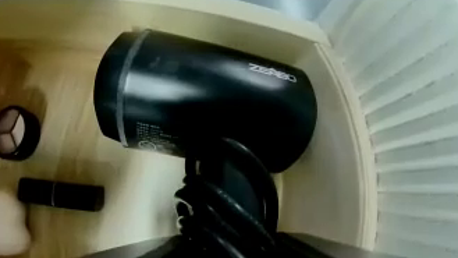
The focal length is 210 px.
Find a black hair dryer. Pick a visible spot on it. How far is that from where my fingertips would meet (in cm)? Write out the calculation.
Where the fingertips would meet: pixel (242, 232), depth ≈ 11.0 cm
Black hair dryer: pixel (201, 102), depth ≈ 10.7 cm
Forward = object depth - fingertip depth = 10.7 - 11.0 = -0.3 cm
Right of the fingertips ≈ -2.2 cm
Down from the fingertips ≈ -7.0 cm
Straight-line distance = sqrt(forward^2 + right^2 + down^2) = sqrt((-0.3)^2 + (-2.2)^2 + (-7.0)^2) = 7.3 cm
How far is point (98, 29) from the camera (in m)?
0.125
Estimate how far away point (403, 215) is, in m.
0.088
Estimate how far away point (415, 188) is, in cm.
8.3
